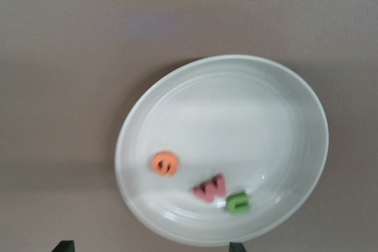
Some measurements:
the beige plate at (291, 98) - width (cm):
20
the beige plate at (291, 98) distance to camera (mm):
229
